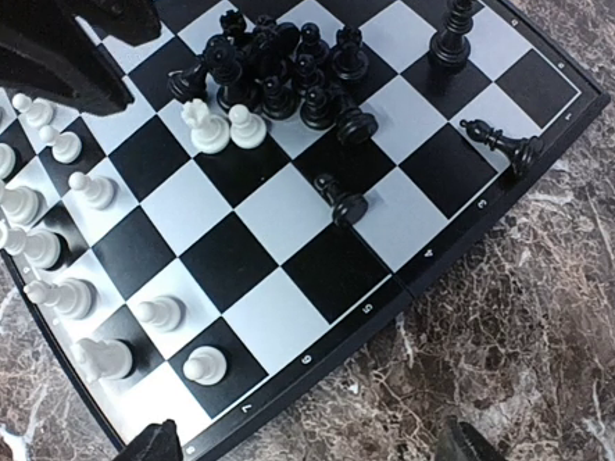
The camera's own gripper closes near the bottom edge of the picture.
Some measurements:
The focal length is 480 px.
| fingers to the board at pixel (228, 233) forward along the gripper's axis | 113 millimeters. |
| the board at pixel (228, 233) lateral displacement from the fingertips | Left: 34 millimeters. |
